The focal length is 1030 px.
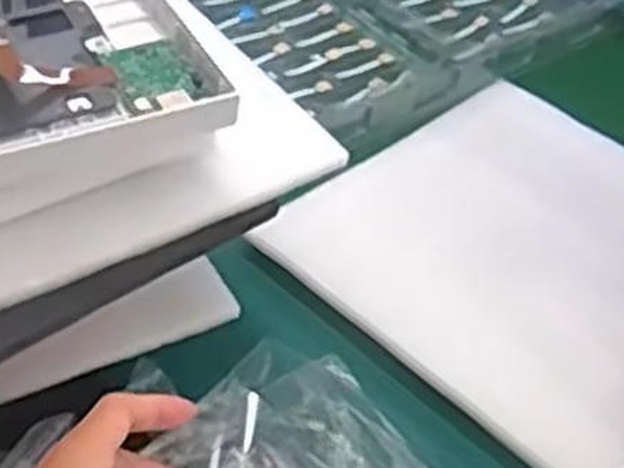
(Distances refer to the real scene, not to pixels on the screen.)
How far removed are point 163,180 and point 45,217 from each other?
2.25 inches

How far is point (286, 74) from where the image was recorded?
2.572 ft

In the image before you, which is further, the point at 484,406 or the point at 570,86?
the point at 570,86

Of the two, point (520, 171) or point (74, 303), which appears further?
point (520, 171)

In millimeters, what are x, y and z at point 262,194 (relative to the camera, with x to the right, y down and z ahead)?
(-24, -19, 495)

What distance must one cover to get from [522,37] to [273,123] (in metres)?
0.40

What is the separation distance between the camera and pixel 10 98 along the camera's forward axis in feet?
1.52

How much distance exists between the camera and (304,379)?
51.0 centimetres

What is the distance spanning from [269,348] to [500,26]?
1.495 ft

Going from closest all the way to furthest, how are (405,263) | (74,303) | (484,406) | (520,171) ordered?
1. (74,303)
2. (484,406)
3. (405,263)
4. (520,171)

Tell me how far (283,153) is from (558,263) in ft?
0.89

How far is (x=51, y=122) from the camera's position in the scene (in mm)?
456

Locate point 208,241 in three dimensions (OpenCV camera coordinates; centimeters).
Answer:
(-5.0, 0.3, 50.2)

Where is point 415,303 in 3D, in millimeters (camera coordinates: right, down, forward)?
(61, 41, 643)

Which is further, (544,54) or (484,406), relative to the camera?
(544,54)

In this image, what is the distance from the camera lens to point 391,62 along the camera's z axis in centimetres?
81.0

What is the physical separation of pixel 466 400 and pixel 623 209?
0.746 ft

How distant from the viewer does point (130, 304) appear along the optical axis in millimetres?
513

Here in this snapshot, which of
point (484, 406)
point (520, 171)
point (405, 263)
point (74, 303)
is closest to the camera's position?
point (74, 303)

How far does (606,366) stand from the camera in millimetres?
637

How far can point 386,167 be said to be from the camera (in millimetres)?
724

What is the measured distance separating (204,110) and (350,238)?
0.719 feet

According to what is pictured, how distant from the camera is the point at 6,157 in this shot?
16.93 inches
